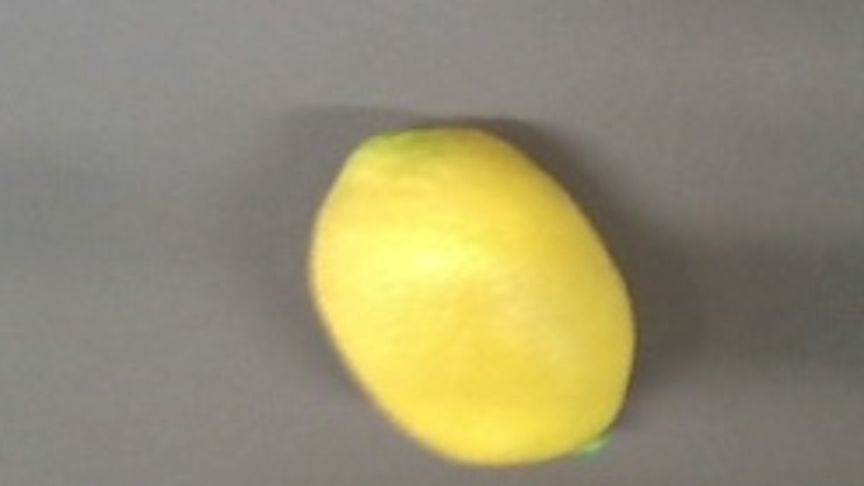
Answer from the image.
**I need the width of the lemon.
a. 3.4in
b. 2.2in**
a.

